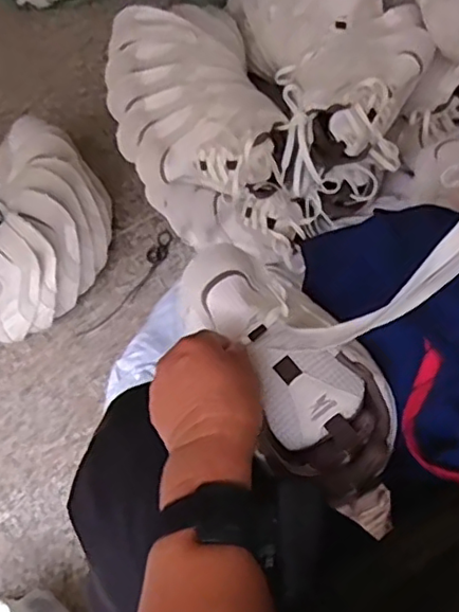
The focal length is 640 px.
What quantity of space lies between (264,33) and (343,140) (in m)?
0.205

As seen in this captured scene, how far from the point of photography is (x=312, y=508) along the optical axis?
37.1 cm

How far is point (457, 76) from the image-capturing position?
0.917 metres

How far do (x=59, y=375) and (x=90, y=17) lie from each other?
786 mm

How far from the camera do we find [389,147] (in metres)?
0.908

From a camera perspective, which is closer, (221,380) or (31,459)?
(221,380)

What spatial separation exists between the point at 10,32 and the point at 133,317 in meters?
0.727

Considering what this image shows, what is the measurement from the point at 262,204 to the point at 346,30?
256 mm

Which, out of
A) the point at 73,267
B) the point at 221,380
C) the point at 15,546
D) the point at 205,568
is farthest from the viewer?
the point at 73,267

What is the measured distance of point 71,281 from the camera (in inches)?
39.17

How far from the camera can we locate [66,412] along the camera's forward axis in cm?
96.5

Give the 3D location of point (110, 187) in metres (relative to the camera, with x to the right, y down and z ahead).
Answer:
(-0.207, -0.203, 1.183)

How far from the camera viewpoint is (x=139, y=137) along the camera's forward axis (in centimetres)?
89.6

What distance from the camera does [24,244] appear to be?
3.041ft

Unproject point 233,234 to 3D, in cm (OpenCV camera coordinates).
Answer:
(0.7, -10.3, 97.4)

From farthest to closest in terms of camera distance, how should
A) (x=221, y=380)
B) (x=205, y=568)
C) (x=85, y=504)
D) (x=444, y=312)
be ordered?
(x=85, y=504)
(x=444, y=312)
(x=221, y=380)
(x=205, y=568)

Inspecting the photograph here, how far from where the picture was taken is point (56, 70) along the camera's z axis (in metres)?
1.323

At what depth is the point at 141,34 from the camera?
950mm

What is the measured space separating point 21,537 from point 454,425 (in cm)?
69.0

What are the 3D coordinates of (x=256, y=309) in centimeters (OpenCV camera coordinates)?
(2.2, 0.4, 50.4)

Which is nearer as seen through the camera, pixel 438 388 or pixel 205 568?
pixel 205 568

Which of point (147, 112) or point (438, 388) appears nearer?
point (438, 388)

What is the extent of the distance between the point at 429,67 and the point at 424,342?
2.046 ft
